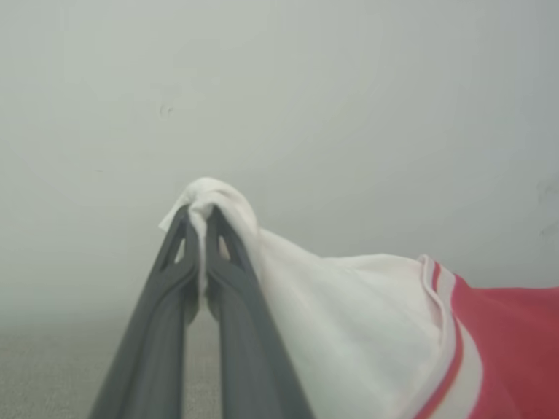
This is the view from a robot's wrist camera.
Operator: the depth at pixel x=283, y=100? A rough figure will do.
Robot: Approximately 56 centimeters
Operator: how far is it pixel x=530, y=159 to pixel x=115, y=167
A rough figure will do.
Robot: Approximately 75 centimeters
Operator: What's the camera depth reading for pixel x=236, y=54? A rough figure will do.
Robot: Approximately 52 centimeters
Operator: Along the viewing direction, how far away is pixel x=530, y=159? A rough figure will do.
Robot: Approximately 73 centimeters
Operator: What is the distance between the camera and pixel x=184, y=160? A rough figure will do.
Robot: Approximately 55 centimeters
